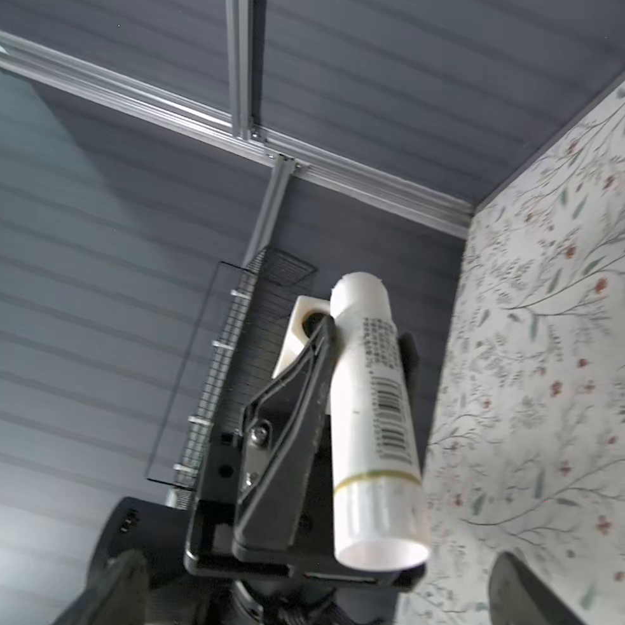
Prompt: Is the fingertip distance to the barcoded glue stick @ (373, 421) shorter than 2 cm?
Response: No

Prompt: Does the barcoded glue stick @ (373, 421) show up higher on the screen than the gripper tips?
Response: Yes

